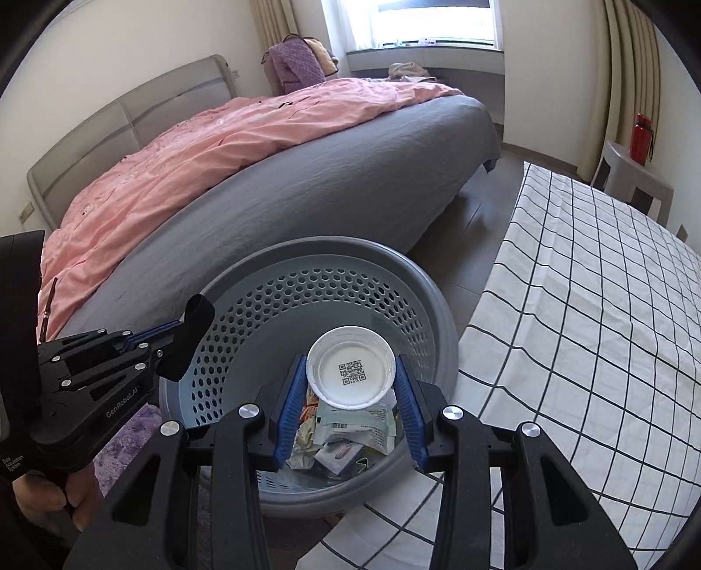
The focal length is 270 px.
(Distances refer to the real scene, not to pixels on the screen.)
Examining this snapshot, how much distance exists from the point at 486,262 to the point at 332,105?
733mm

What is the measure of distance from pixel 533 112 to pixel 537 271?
5.879 feet

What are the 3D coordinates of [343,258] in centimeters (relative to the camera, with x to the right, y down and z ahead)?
(-0.8, -3.8, 29.2)

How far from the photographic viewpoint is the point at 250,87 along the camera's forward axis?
1.730 metres

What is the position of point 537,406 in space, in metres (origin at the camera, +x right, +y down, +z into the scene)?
(0.141, 0.085, 0.154)

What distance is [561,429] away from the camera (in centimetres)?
13.6

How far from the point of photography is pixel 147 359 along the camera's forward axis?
4.87 inches

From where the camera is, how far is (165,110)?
4.350 feet

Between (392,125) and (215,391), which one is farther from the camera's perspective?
(392,125)

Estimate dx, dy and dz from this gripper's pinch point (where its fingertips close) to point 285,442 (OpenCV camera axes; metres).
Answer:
(-0.022, 0.010, -0.055)

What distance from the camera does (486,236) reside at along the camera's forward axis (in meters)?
0.981

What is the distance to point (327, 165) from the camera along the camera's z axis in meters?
0.418

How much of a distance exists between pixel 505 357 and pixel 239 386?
11.88 inches

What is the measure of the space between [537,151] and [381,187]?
5.557ft

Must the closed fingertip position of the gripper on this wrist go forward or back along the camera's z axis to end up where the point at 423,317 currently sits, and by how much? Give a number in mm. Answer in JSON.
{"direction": "forward", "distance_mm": 97}

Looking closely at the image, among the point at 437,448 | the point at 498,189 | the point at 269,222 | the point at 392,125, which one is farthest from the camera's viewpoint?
the point at 498,189

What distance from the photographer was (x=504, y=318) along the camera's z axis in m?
0.205

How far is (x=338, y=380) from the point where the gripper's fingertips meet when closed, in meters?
0.014

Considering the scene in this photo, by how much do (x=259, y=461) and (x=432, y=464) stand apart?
49mm

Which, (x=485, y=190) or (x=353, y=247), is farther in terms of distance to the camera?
(x=485, y=190)

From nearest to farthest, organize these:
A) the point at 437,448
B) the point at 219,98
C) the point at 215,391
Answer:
the point at 437,448
the point at 215,391
the point at 219,98

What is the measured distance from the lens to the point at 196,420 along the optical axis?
0.204m

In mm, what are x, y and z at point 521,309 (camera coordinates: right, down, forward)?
(154, 14, 208)

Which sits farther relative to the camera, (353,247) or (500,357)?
(353,247)

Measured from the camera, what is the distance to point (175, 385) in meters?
0.203

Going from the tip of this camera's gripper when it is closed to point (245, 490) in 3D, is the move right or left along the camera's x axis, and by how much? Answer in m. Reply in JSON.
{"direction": "left", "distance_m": 0.025}

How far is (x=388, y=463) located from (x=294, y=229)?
32.5 centimetres
